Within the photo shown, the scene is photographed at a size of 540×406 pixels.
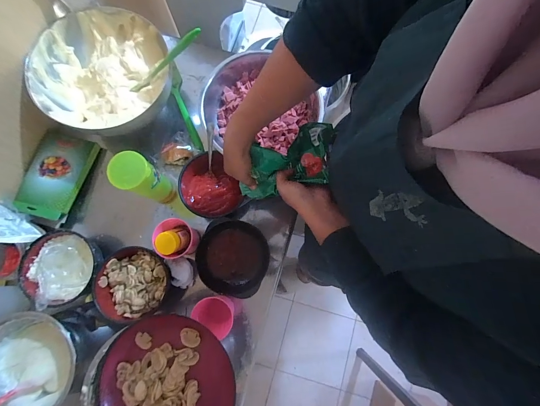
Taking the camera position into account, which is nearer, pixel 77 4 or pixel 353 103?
pixel 353 103

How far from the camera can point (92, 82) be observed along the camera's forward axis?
613 millimetres

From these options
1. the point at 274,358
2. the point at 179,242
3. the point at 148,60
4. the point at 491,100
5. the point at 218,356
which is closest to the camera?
the point at 491,100

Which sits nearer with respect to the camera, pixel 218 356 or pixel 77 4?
pixel 218 356

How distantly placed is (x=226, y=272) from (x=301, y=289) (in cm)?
76.7

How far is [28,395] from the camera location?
529mm

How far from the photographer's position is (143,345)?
461 mm

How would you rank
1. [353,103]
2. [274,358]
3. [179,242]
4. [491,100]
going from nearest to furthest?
[491,100], [353,103], [179,242], [274,358]

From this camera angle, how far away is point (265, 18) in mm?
1129

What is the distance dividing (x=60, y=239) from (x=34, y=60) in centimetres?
37.7

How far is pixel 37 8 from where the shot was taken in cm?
53.7

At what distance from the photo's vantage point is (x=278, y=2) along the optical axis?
2.171ft

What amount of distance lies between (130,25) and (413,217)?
71.0cm

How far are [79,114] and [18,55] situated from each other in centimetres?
13.6

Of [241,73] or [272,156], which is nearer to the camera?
[272,156]

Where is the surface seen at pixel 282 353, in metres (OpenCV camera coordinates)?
(0.060, 0.701, 1.255)

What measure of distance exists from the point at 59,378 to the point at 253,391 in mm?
903

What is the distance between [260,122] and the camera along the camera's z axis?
1.351 feet

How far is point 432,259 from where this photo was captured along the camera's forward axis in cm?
20.1

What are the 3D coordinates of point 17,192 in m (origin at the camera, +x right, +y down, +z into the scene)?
(-0.554, -0.023, 0.590)

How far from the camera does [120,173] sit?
18.16 inches

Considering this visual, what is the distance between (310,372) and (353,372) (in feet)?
0.64

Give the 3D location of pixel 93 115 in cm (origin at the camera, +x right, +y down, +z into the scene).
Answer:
(-39.3, -19.4, 59.9)
